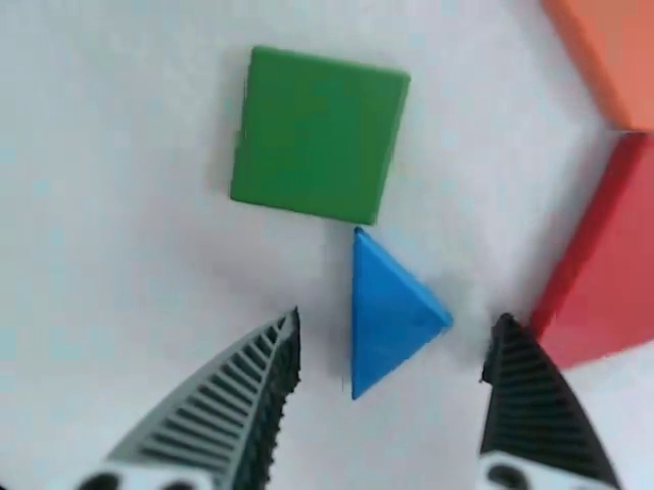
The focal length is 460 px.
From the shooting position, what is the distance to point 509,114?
0.108m

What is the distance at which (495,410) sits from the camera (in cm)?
9.1

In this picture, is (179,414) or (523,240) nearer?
(179,414)

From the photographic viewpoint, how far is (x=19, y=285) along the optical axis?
0.129 m

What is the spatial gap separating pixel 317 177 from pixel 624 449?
119mm

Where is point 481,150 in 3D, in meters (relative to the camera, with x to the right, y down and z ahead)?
(0.037, -0.023, 0.111)

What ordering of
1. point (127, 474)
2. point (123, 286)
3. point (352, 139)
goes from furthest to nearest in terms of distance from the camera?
point (123, 286), point (352, 139), point (127, 474)

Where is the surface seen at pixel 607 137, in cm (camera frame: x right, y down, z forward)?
(6.6, -2.5, 10.8)

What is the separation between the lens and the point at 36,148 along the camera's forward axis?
11.8cm

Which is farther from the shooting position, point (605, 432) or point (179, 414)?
point (605, 432)

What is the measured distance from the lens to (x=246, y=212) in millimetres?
119

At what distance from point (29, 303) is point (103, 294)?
0.022 m

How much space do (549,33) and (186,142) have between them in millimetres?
88

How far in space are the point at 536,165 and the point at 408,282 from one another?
0.137 ft

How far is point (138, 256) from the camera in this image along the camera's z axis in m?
0.125

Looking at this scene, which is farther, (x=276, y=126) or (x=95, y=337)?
(x=95, y=337)

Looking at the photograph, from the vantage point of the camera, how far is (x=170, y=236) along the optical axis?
0.122 metres

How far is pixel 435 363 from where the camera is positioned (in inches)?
5.08

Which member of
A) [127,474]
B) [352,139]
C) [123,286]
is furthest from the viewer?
[123,286]

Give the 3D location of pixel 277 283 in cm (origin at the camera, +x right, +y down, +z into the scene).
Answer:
(-1.3, 1.0, 12.5)

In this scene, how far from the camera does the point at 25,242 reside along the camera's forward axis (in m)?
0.125

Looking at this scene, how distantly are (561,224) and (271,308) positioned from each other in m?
0.078

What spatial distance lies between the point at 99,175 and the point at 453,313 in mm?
99
